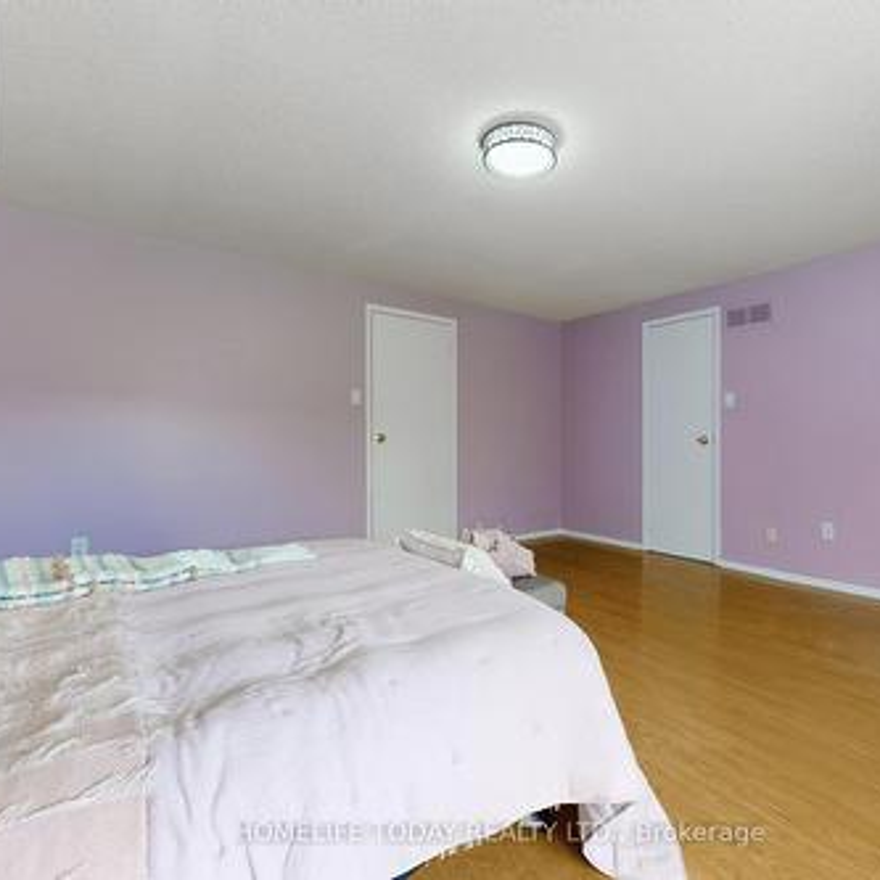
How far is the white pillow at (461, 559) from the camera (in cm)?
196.1
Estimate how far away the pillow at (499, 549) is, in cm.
238.4
